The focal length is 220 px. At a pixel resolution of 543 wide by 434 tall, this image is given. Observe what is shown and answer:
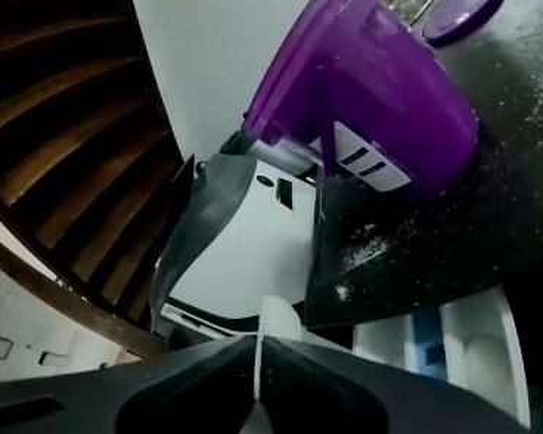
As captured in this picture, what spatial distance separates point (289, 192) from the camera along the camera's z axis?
618mm

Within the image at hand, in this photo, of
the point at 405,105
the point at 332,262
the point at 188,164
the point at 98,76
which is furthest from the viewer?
the point at 98,76

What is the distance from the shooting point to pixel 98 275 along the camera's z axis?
1.04m

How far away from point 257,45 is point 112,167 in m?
1.11

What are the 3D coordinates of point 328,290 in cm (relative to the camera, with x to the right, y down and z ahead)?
(6.4, 8.1, 23.7)

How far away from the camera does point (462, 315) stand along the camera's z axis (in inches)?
5.83

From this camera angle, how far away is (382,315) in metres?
0.16

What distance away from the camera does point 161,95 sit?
137.8 cm

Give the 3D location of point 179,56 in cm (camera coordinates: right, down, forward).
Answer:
(-57.6, -103.0, 119.7)

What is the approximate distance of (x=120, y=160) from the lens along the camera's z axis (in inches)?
45.98

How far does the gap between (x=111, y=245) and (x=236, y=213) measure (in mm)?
1057

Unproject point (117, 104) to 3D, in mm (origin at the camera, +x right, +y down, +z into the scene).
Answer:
(-922, -696, 1111)

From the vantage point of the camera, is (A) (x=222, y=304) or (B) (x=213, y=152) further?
(B) (x=213, y=152)

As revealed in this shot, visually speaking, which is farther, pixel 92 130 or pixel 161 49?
pixel 161 49

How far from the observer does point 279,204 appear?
550 millimetres

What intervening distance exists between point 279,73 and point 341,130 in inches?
2.20

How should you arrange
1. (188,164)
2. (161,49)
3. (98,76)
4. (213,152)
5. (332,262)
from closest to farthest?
(332,262) < (188,164) < (98,76) < (161,49) < (213,152)

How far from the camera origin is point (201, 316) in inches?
20.72

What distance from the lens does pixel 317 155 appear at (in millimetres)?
182

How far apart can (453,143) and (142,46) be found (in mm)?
1717

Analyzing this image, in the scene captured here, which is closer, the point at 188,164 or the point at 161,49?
the point at 188,164

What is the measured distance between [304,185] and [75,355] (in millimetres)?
4904

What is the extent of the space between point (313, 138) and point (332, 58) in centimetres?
5.7
